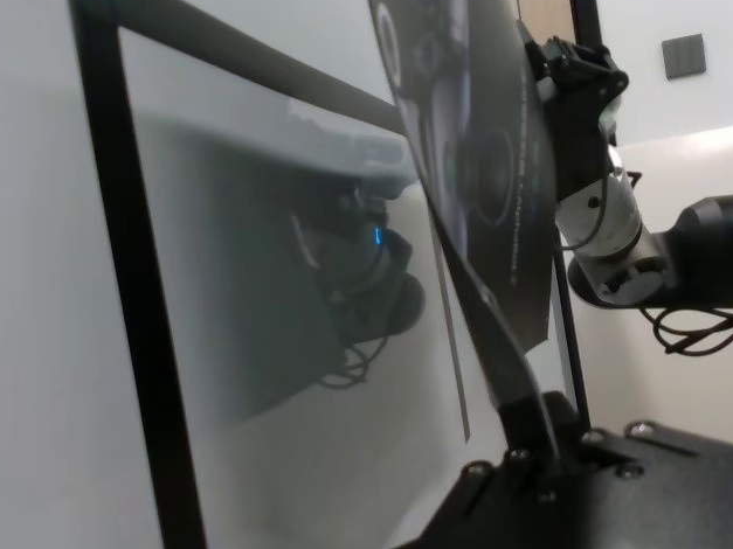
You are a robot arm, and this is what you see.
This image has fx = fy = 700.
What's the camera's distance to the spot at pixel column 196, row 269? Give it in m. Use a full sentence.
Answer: The spot at pixel column 196, row 269 has a depth from the camera of 0.190 meters.
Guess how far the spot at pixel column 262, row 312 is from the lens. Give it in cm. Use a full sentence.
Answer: The spot at pixel column 262, row 312 has a depth from the camera of 22.2 centimeters.
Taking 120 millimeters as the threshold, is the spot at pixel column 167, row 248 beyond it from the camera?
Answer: yes
